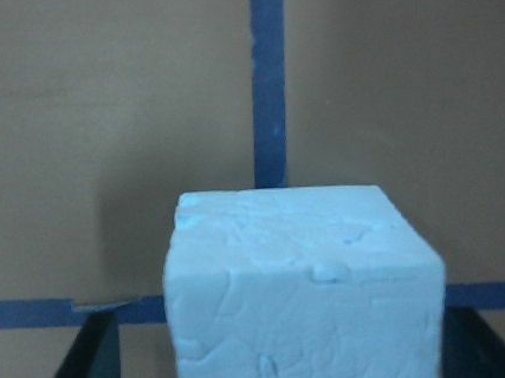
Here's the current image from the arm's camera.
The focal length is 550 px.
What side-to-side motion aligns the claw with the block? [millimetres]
2 millimetres right
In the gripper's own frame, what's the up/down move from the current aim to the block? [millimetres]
28 millimetres up
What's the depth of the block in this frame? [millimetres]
around 113 millimetres
